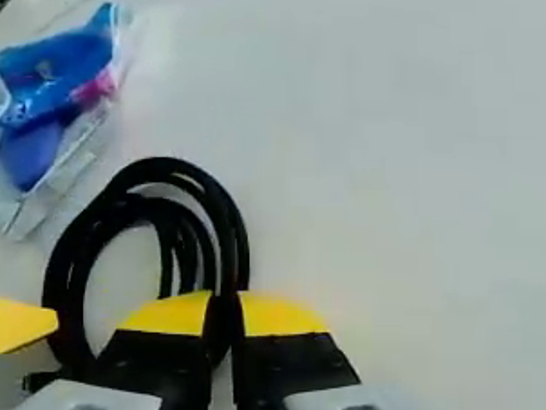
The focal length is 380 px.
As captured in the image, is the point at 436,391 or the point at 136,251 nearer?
the point at 436,391

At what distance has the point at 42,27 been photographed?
16.57 inches

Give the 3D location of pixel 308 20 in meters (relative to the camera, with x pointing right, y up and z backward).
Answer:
(0.021, 0.096, -0.184)

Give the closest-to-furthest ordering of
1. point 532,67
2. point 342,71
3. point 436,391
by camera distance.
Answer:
point 436,391, point 532,67, point 342,71

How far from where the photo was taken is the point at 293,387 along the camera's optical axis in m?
0.075

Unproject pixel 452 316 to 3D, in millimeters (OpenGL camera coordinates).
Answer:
(55, -36, -104)

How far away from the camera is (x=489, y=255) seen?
4.18 inches

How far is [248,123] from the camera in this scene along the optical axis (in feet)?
0.562

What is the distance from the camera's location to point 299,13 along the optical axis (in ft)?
0.621

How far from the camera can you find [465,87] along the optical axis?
0.131 m

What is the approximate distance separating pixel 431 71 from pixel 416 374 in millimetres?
113

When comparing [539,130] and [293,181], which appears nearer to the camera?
[539,130]

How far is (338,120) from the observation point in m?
0.151

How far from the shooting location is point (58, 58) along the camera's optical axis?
0.241 m

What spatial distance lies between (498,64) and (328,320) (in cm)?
11.6

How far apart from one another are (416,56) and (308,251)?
0.092 metres

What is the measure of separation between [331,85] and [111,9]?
16.1 centimetres

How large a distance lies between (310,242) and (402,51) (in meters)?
0.091

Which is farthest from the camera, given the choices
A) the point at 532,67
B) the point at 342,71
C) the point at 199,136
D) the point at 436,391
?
the point at 199,136

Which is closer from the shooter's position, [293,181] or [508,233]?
[508,233]

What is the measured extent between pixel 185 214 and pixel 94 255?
5.8 centimetres

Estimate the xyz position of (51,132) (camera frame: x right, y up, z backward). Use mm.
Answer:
(-154, 46, -232)

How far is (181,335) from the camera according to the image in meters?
0.091
